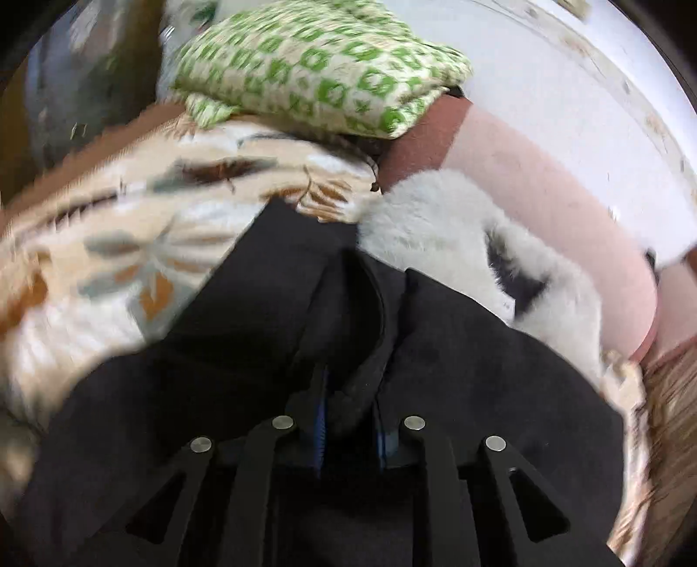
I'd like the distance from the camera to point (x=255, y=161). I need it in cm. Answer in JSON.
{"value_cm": 29.8}

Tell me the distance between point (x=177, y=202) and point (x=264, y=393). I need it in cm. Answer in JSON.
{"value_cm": 22.5}

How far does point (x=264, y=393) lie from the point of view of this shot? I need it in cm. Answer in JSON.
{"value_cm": 12.6}

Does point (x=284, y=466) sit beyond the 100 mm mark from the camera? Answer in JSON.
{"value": false}

